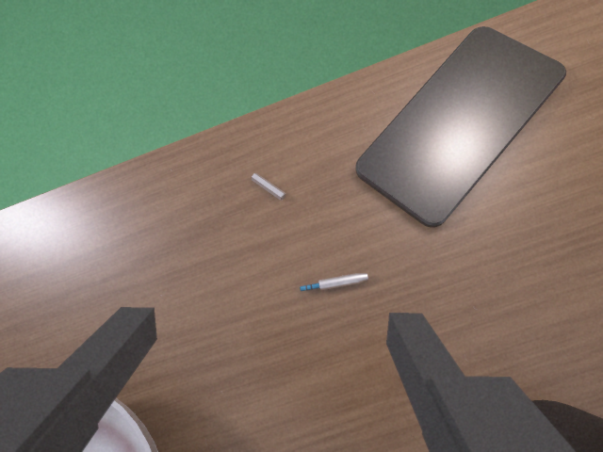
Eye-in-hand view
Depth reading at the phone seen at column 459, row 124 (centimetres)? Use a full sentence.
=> The picture puts the phone seen at column 459, row 124 at a depth of 24.7 cm.
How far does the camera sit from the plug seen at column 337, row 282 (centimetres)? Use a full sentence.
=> In camera coordinates, the plug seen at column 337, row 282 has a depth of 23.2 cm.
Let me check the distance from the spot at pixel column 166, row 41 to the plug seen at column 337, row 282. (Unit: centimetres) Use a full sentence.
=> The spot at pixel column 166, row 41 and the plug seen at column 337, row 282 sit about 141.1 cm from each other.
